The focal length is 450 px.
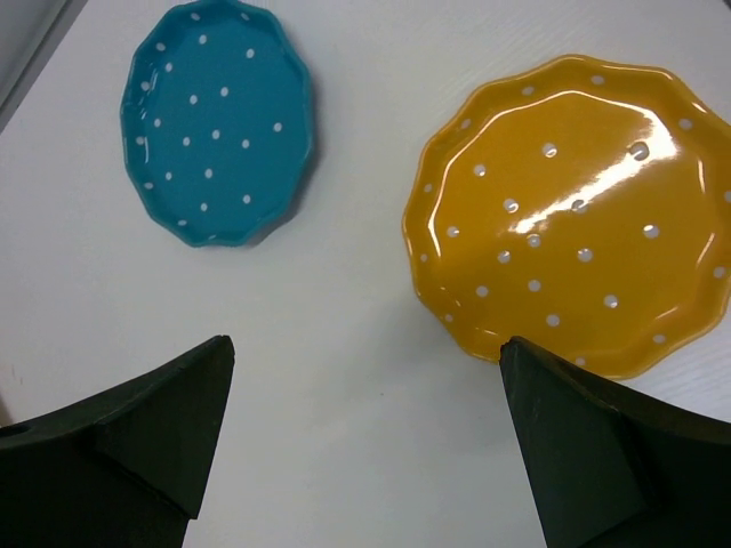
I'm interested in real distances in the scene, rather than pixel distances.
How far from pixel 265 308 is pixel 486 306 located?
189 millimetres

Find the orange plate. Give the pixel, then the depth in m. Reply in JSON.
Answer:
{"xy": [571, 217], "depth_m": 0.279}

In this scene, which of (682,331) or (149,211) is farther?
(149,211)

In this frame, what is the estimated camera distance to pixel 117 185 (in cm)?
44.0

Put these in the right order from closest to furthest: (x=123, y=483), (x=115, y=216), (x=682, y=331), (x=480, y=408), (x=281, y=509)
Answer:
(x=123, y=483) < (x=682, y=331) < (x=480, y=408) < (x=281, y=509) < (x=115, y=216)

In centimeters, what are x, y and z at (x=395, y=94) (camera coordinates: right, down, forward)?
(1.6, -13.3, 32.0)

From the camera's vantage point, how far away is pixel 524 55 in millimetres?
285

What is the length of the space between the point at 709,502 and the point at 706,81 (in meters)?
0.277

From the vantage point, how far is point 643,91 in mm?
251

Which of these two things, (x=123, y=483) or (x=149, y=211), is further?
(x=149, y=211)

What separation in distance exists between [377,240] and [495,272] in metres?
0.091

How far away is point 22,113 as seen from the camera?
482 mm

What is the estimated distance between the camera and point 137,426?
0.287 ft

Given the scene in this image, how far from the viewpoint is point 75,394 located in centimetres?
50.5

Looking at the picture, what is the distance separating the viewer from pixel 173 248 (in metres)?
0.421

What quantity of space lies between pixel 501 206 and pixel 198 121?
26.4 cm

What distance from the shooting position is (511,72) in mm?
289

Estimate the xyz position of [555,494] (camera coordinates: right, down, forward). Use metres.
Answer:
(0.043, 0.051, 0.106)
